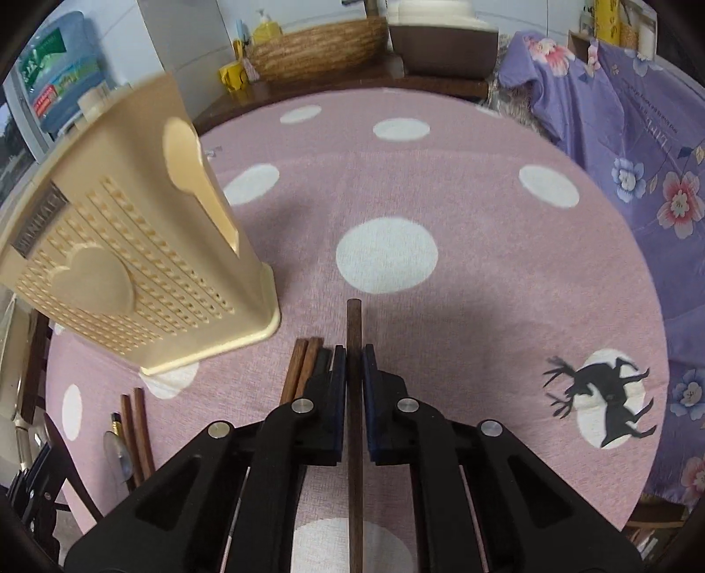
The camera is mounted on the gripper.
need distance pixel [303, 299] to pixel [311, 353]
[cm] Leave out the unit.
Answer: 4.1
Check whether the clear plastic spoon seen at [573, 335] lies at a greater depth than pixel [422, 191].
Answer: Clear plastic spoon not found
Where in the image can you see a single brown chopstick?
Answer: [353, 321]
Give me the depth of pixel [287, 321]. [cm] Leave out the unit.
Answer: 17.0
